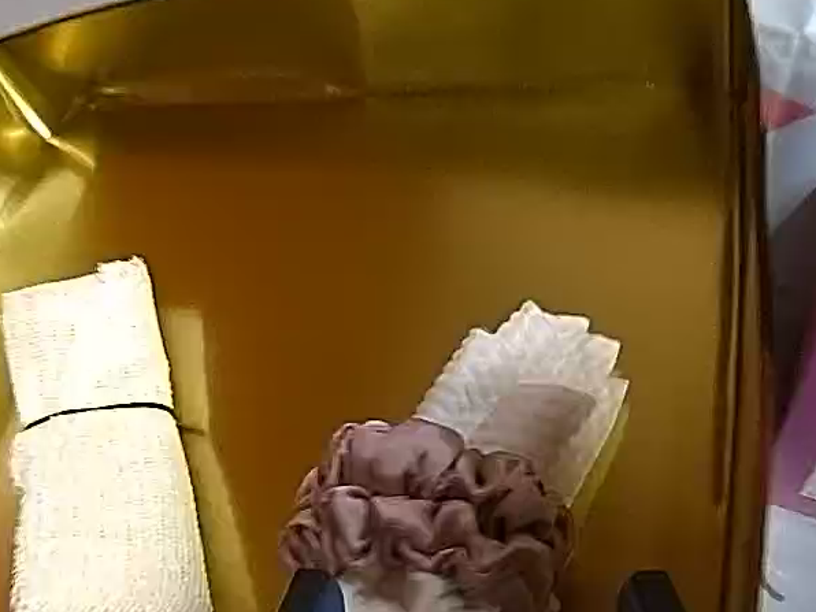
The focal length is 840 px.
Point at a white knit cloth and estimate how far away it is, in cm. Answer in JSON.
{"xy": [104, 549], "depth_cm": 17.4}
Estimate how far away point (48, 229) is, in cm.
27.7
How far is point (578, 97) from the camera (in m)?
0.247
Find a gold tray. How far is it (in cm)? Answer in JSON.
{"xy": [348, 166], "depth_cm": 25.5}
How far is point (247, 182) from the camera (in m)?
0.262
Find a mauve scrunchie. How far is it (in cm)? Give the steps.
Location: (394, 494)
Edges: (306, 477), (566, 556)
Apparent size = sqrt((566 - 306)**2 + (556 - 477)**2) = 272 px
True size ~ 5.2 cm
Distance = focal length * true size / apparent size = 840 * 5.2 / 272 = 16.1 cm
